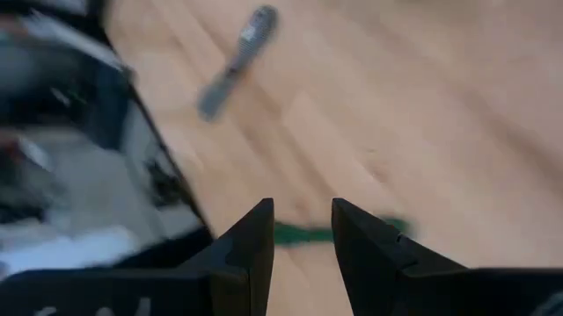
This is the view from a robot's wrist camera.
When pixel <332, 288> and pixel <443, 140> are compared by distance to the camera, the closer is pixel <443, 140>.
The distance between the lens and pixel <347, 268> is 9 cm.
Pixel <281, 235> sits 32 cm from the camera.
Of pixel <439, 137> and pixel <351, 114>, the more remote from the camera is pixel <351, 114>.
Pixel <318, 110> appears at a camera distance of 28 cm.
